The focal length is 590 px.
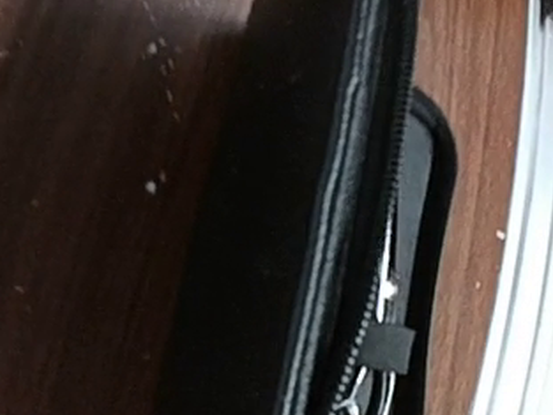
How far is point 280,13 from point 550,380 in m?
0.26

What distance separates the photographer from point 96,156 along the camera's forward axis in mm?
185

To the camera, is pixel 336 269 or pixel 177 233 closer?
pixel 336 269

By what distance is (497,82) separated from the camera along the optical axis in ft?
1.02

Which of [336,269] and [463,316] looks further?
[463,316]

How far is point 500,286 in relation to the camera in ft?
0.96

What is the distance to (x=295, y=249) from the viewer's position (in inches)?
4.13

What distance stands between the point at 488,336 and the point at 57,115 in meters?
0.23

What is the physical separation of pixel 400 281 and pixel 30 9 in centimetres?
17.6

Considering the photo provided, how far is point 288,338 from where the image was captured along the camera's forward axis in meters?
0.10

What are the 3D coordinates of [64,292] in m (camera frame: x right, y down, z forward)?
(-0.065, 0.026, 0.174)

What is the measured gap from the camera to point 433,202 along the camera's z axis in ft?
0.84

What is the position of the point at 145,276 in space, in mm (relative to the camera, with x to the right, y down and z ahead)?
(-43, 22, 190)

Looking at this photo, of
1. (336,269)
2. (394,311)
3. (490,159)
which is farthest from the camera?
(490,159)

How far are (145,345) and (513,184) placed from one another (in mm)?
219

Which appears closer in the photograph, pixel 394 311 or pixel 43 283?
pixel 43 283

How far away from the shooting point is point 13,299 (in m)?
0.17

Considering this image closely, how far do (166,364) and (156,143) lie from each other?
2.88 inches

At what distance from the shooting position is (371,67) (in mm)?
114

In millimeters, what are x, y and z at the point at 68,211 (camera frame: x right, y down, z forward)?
(-65, 1, 178)

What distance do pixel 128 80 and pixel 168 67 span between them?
0.053 ft

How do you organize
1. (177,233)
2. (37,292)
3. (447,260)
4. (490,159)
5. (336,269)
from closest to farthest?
(336,269) < (37,292) < (177,233) < (447,260) < (490,159)

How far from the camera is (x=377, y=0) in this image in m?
0.12
